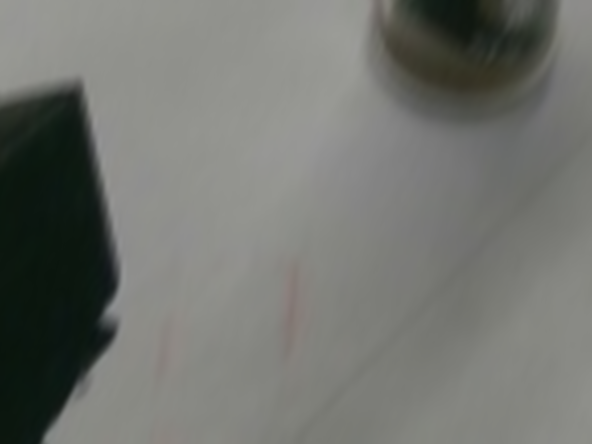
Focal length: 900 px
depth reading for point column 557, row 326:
168 millimeters.
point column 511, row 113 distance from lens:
190 millimeters.
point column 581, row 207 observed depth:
178 millimeters.
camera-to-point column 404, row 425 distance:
162 millimeters.
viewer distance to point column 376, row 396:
165 millimeters.
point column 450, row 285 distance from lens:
173 millimeters.
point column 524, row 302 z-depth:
170 millimeters.
